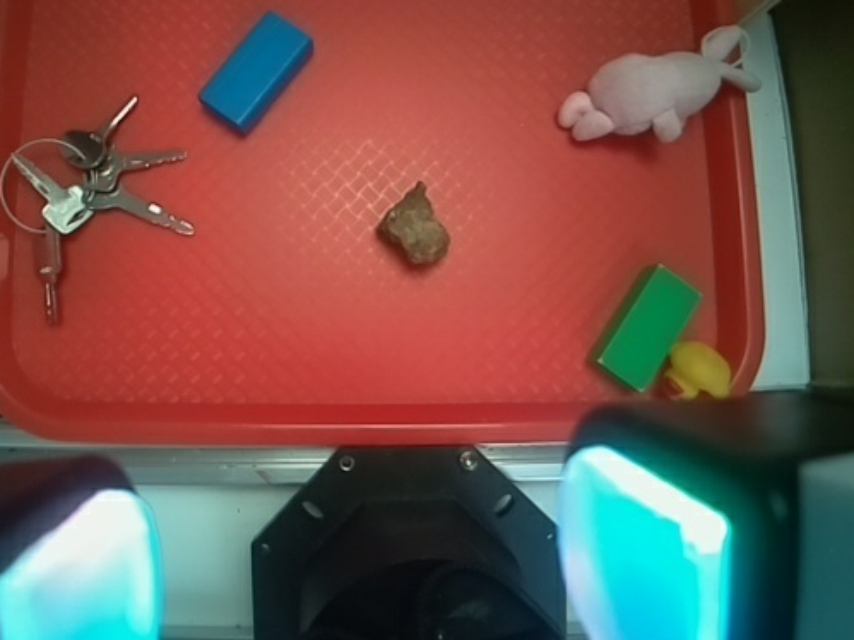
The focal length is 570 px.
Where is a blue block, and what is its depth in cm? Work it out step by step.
Pixel: (255, 72)
Edge pixels: (219, 117), (294, 26)
Size in the image = √((294 − 219)² + (117 − 26)²) = 118 px
Actual size ≈ 6.3 cm
Distance = focal length × actual size / size in the image = 570 × 6.3 / 118 = 30.4 cm
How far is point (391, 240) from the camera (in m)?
0.30
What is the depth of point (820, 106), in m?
0.30
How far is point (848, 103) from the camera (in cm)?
27.9
